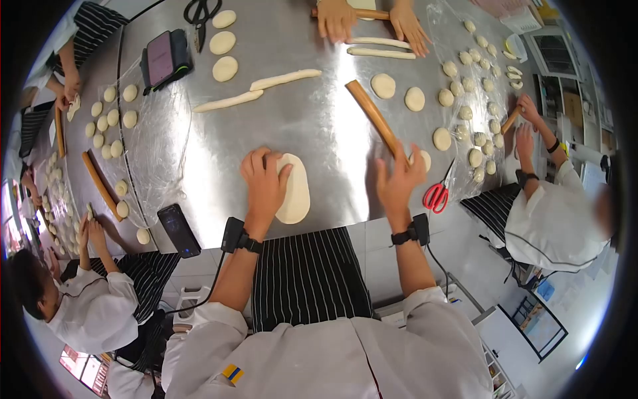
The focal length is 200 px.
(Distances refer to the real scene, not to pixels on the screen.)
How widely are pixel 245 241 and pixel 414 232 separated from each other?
0.36m

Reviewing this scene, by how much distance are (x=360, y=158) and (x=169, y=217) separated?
534mm

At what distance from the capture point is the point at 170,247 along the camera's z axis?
497mm

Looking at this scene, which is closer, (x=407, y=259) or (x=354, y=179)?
(x=407, y=259)

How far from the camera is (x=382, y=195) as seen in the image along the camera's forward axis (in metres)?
0.44

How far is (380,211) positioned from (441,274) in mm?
1923

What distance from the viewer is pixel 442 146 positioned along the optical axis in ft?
1.58

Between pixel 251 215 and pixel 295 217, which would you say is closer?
pixel 251 215

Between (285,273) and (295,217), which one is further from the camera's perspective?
(285,273)

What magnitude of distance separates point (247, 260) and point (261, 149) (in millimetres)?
236

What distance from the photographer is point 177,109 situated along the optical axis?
0.38 metres

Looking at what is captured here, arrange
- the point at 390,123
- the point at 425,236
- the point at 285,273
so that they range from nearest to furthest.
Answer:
the point at 425,236
the point at 390,123
the point at 285,273

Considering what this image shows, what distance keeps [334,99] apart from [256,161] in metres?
0.23

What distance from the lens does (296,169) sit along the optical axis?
1.540ft

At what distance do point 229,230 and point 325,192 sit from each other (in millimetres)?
241

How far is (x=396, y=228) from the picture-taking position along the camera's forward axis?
0.44 meters

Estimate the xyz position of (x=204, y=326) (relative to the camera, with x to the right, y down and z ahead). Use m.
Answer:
(-0.201, 0.232, 0.286)

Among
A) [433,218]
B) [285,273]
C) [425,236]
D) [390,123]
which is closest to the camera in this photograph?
[425,236]

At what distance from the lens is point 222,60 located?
34.5 centimetres

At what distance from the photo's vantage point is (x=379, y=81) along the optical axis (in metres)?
0.39

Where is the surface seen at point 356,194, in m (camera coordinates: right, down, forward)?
(0.109, -0.018, 0.508)

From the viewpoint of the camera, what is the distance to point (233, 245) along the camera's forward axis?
1.223 ft

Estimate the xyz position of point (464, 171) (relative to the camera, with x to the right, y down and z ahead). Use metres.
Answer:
(0.500, -0.101, 0.534)
